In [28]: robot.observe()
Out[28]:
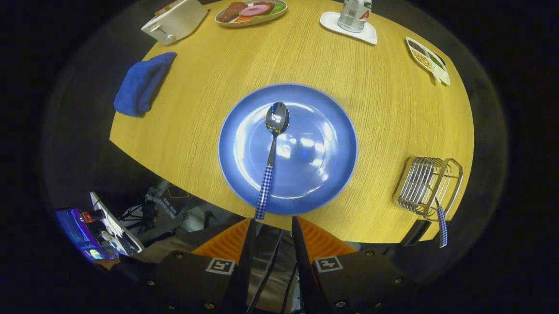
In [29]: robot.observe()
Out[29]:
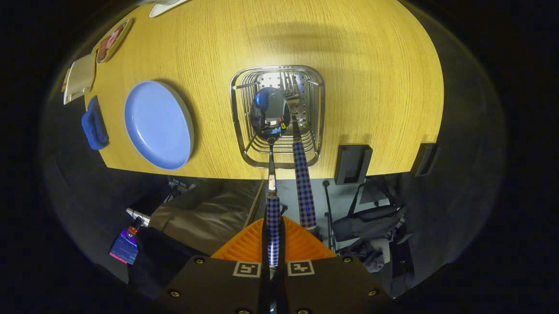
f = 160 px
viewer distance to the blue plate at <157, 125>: 25.3 cm
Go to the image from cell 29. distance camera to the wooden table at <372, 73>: 17.1 cm
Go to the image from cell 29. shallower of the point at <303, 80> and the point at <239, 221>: The point at <303, 80>
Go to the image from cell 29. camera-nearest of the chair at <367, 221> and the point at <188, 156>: The point at <188, 156>
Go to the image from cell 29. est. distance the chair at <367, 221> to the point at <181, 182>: 120.4 cm
